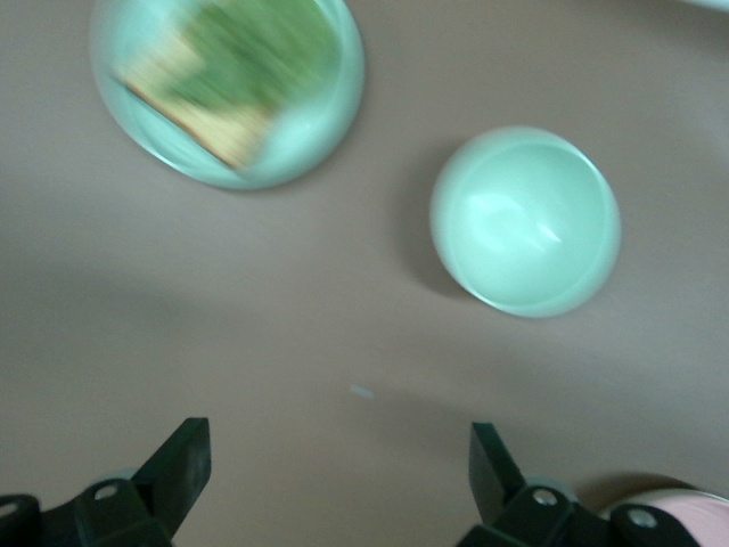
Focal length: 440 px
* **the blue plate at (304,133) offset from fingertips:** 4.3 cm left, then 16.4 cm up, then 21.9 cm forward.
